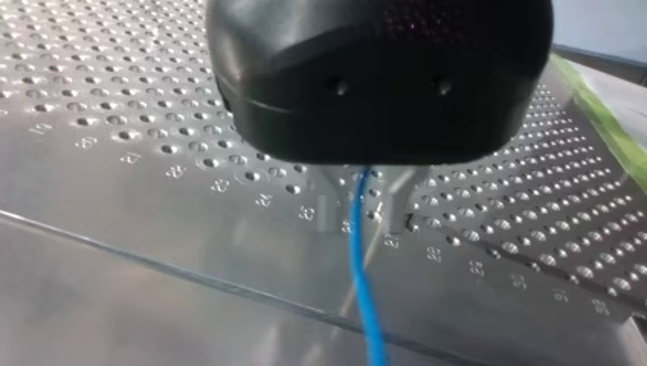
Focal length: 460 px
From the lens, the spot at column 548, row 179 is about 12.3 inches away.
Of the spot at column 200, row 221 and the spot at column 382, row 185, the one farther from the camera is the spot at column 382, row 185.
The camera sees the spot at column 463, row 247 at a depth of 8.6 inches.
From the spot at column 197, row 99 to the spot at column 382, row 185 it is 4.5 inches.
